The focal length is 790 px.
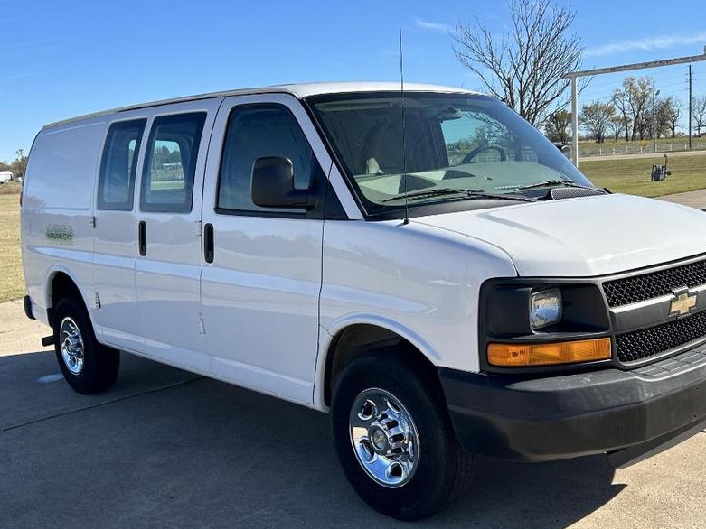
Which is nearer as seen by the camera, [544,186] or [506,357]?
[506,357]

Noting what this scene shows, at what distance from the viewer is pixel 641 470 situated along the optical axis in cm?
422

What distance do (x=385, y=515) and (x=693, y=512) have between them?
1475 mm

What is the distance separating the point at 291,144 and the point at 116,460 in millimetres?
2292

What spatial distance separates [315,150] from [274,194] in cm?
34

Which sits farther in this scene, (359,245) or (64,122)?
(64,122)

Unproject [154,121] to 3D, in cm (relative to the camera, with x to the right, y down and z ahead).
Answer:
(-135, -97, 542)

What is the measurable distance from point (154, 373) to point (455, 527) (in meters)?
4.09

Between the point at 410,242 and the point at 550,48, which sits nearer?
the point at 410,242

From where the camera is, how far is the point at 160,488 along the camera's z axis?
4.46 m

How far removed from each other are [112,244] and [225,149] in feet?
4.84

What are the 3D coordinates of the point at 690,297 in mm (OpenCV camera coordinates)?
(1582, 155, 3652)

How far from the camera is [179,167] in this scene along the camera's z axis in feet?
16.5

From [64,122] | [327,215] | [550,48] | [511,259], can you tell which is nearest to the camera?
[511,259]

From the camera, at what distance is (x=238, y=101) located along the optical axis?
15.3ft

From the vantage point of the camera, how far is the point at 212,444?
5149mm

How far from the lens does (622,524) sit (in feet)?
11.9

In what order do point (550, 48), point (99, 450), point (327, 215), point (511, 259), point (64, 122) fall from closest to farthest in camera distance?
point (511, 259)
point (327, 215)
point (99, 450)
point (64, 122)
point (550, 48)

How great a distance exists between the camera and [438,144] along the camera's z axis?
4518 millimetres

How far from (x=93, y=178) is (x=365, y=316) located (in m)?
3.15

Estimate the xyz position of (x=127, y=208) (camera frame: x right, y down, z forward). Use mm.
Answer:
(-1555, -384, 5505)

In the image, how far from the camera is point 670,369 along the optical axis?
3426 millimetres

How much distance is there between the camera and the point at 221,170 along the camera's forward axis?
471cm
